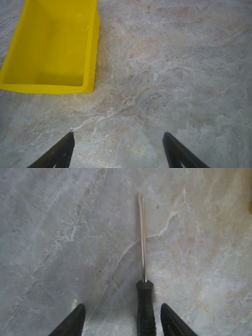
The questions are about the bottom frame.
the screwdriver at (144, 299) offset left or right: Right by 2.0 cm.
